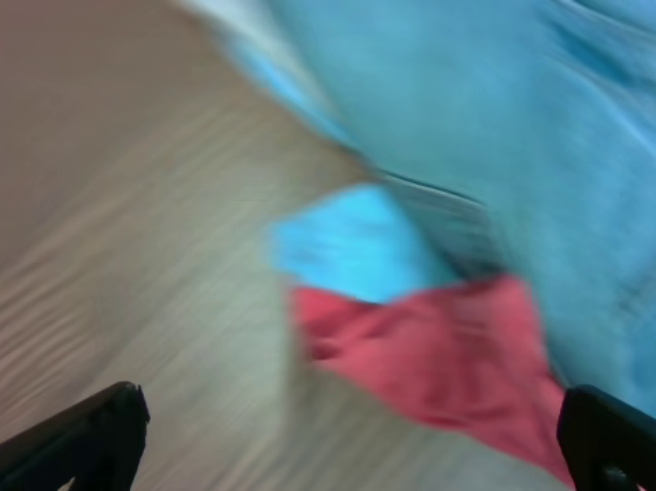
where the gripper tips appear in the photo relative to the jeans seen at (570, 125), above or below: Below.
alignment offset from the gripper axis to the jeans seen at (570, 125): Right: 12.7 cm / up: 2.7 cm.
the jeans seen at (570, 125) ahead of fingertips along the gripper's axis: 19.5 cm.
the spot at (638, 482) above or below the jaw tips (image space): Below.
